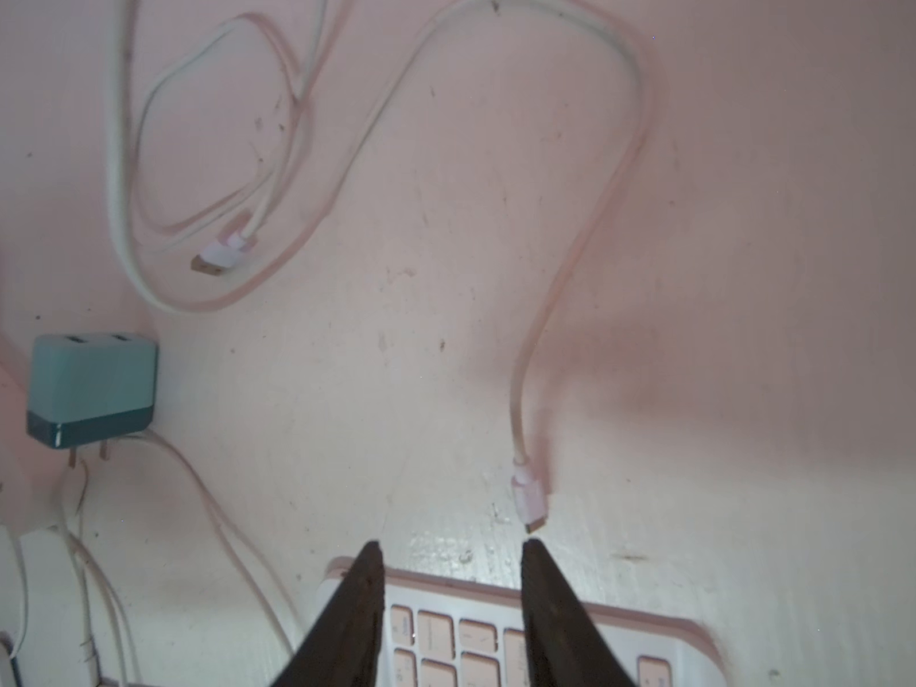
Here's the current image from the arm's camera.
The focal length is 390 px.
(1) Suppose a camera move to centre the USB plug @ (x=215, y=261) is too small. Which side of centre will the USB plug @ (x=215, y=261) still be on, left or right?
a. left b. right
Solution: a.
(2) After a horizontal flip of this photo, the USB plug @ (x=215, y=261) would be on which side of the gripper: right or left?
a. right b. left
Solution: a.
